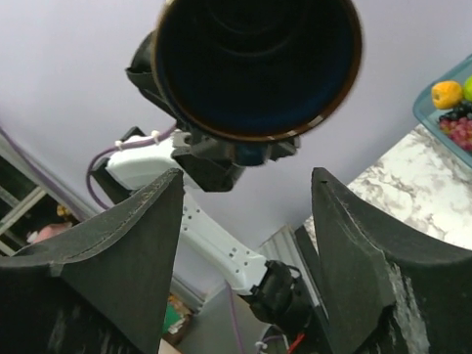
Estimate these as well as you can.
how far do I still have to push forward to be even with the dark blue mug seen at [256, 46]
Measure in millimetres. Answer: 59
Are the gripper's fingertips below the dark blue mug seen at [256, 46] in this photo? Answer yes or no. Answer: yes
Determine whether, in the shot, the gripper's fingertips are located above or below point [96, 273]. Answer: above
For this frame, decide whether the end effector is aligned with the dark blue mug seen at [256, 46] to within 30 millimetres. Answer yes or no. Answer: yes
